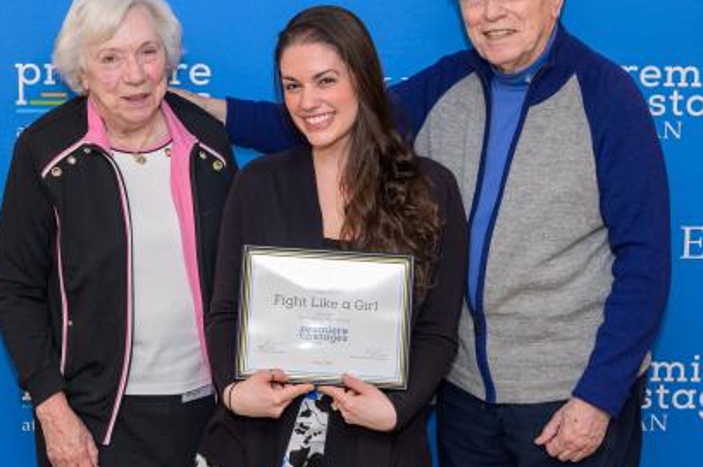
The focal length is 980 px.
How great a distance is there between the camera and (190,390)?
7.20 feet

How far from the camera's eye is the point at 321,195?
199cm

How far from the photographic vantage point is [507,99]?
2165 mm

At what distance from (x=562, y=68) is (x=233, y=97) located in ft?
2.93

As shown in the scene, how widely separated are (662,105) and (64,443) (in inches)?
68.6

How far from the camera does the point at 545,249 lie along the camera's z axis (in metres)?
2.08

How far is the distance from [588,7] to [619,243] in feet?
2.67

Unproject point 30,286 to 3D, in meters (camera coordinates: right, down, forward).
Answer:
(-0.71, 0.12, 2.15)

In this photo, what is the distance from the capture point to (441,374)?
197cm

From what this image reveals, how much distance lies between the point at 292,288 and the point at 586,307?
0.66 m

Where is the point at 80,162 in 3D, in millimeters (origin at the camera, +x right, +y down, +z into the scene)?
(-593, -154, 2111)

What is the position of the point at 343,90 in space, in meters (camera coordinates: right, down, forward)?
(-0.02, -0.28, 1.92)

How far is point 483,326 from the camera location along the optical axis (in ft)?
7.03

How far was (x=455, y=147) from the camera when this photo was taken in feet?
7.21

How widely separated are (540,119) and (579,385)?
56 cm

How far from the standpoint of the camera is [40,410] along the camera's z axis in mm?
2143

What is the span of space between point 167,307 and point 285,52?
0.63 metres

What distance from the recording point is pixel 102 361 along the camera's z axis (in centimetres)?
213
